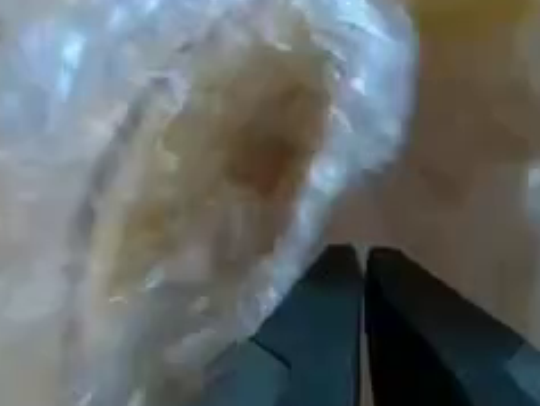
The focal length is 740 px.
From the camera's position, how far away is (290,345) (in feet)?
0.242

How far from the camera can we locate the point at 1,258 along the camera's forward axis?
151 millimetres

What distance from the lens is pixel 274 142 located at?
0.122 metres

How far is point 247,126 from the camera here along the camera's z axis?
0.400 ft

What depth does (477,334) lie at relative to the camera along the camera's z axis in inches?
2.96

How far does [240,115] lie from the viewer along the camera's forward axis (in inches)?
4.79

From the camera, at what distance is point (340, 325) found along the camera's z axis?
3.08 inches

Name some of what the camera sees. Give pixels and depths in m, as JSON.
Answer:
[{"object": "wrapped mug", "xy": [242, 160], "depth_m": 0.122}]

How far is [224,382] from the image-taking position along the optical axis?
6.7 centimetres
